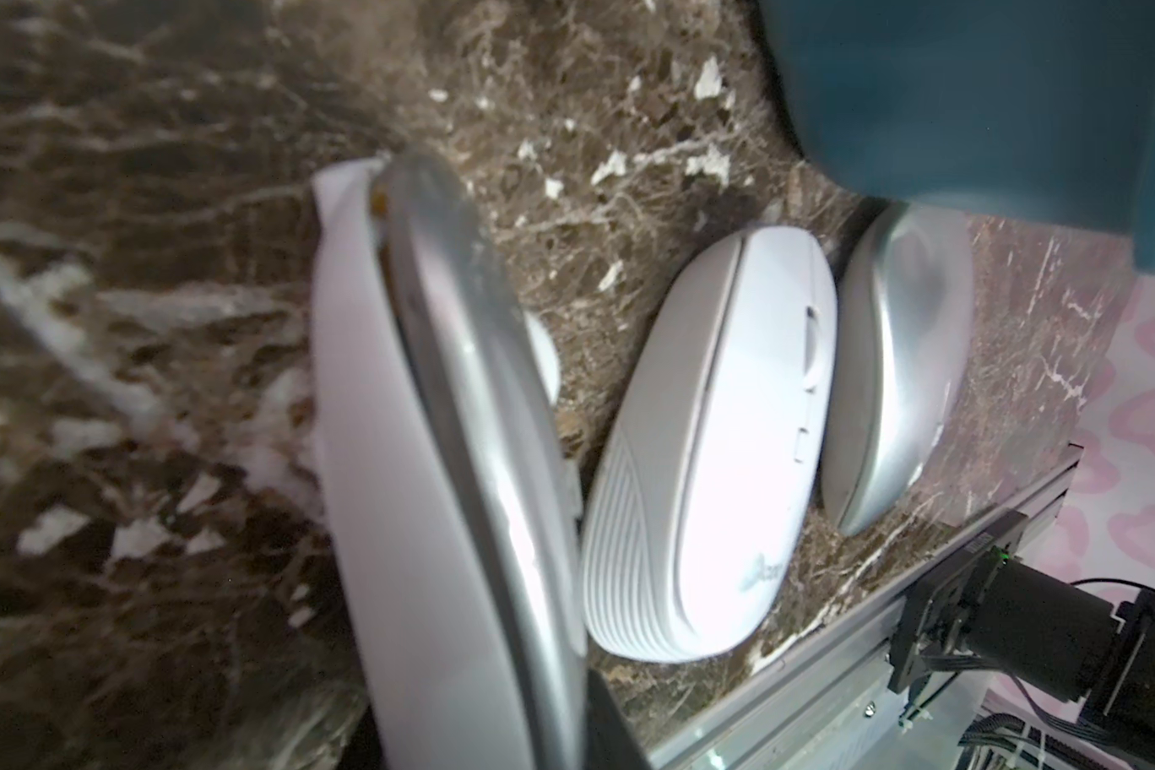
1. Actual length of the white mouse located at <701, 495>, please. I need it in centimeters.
roughly 8.9 centimeters
